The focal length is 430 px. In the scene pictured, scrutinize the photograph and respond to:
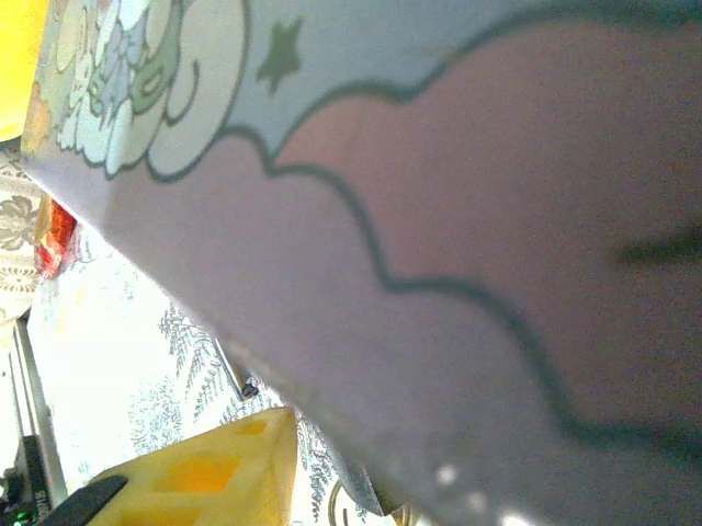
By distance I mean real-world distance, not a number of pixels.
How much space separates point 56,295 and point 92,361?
14.7cm

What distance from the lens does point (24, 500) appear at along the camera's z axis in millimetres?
338

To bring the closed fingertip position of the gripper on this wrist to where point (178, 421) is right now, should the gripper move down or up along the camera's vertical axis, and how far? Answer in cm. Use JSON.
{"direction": "down", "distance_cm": 3.6}

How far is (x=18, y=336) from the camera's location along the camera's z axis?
0.51m

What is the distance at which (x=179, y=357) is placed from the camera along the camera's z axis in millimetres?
201

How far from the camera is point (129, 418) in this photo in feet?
0.76

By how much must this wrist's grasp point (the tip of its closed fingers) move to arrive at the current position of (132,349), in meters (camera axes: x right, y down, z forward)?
(-0.128, 0.014, 0.150)

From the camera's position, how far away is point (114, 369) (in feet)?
0.85

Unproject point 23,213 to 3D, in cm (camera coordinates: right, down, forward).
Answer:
(-39.6, -5.9, 50.7)

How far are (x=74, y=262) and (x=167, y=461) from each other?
0.36 meters

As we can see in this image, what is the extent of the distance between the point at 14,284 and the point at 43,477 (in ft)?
0.95

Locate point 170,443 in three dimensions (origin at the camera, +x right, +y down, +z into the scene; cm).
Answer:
(-8.4, 8.3, 19.5)

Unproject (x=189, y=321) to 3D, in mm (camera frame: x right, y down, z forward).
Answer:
(-77, 27, 198)

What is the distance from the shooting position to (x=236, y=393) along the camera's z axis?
0.16 metres

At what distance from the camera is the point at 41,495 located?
33.0cm

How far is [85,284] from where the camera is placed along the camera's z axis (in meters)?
0.33

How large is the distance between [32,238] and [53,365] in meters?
0.23

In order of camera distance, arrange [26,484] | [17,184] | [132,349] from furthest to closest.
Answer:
[17,184] > [26,484] > [132,349]

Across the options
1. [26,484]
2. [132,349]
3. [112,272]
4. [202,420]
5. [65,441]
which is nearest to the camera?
[202,420]

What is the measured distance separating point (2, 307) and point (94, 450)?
1.249ft

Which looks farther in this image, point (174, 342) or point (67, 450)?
point (67, 450)

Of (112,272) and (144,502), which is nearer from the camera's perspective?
(144,502)

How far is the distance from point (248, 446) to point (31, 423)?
45.2 cm

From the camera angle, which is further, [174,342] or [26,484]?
[26,484]

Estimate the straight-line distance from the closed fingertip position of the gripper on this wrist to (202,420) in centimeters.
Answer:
11.1

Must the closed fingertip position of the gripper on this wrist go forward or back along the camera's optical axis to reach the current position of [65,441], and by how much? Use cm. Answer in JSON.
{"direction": "forward", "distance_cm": 22.0}

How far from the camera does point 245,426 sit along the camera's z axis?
0.263 feet
